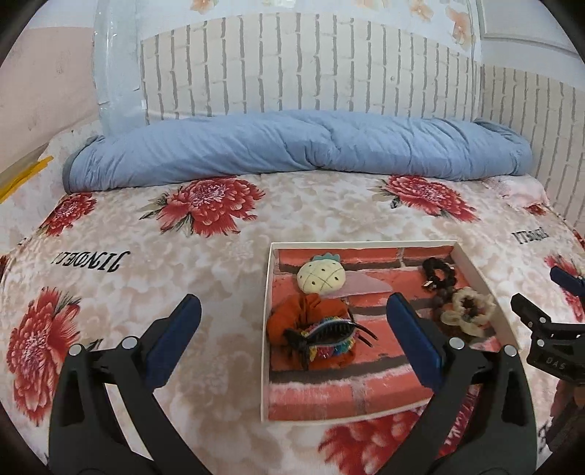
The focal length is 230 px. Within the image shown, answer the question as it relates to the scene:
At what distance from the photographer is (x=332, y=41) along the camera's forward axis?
713 millimetres

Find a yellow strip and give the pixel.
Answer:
(25, 179)

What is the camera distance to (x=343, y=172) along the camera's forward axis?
63.6 cm

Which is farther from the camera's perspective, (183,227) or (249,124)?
(249,124)

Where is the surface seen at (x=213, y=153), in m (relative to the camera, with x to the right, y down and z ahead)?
(-0.216, -0.218, 0.569)

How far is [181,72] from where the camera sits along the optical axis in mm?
732

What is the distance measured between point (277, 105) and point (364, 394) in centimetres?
102.6

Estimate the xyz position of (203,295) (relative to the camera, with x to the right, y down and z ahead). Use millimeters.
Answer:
(-120, 85, 283)

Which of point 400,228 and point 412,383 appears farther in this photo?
point 400,228

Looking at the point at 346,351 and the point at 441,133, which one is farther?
the point at 441,133

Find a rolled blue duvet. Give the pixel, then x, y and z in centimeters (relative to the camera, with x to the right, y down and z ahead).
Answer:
[292, 145], at (0.1, -23.7, 58.6)

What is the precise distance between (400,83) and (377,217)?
2.844 feet

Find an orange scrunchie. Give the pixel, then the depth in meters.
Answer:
[303,311], 0.231 meters

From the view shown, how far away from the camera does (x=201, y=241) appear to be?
14.91 inches

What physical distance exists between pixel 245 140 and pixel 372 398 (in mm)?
620

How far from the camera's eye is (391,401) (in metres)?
0.168

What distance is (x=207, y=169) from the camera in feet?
1.907

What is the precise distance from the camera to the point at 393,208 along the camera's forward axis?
1.557 feet

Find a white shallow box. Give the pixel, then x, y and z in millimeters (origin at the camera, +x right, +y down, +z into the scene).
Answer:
(365,244), at (111, 18, 332)

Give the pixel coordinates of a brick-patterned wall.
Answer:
(310, 65)

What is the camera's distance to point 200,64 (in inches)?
28.53

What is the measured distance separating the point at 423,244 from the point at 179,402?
1.348 feet

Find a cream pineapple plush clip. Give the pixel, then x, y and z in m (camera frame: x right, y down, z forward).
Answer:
(320, 277), at (0.033, 0.053, 0.261)
